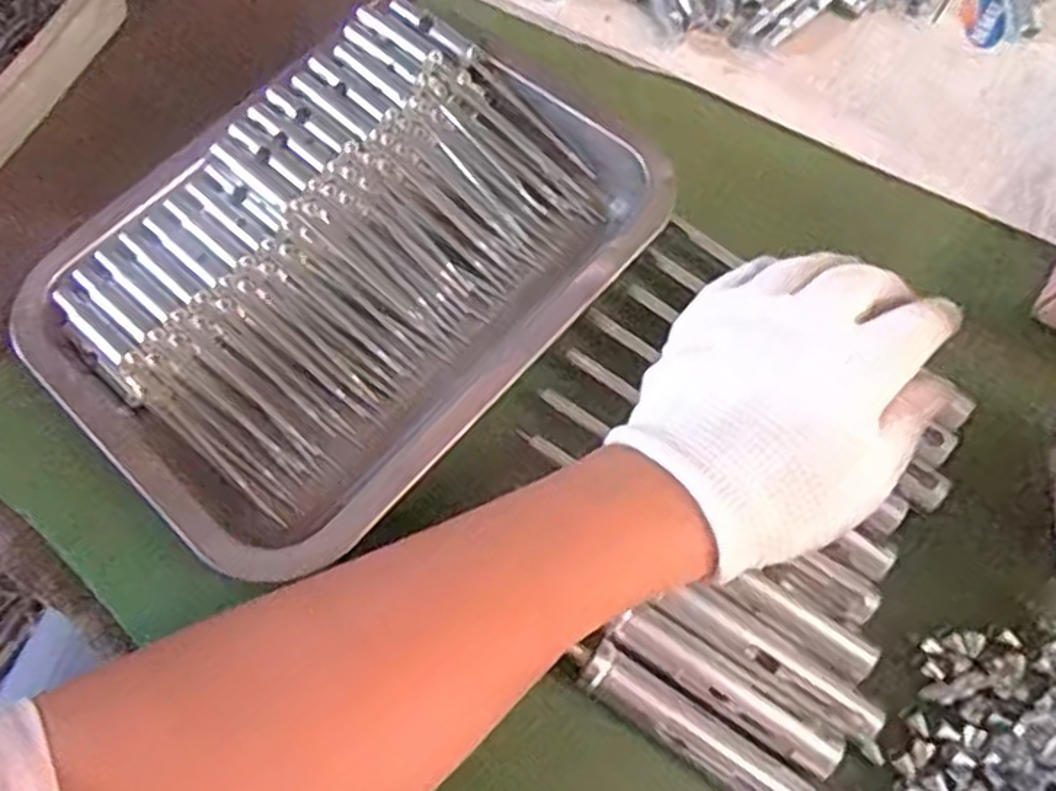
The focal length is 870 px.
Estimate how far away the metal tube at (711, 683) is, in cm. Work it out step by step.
Edge pixels: (622, 619), (836, 766)
True size ~ 9.3 cm
Size in the image = sqrt((836 - 622)**2 + (766 - 619)**2) = 260 px
Depth = focal length * true size / size in the image = 870 * 9.3 / 260 = 31.1 cm
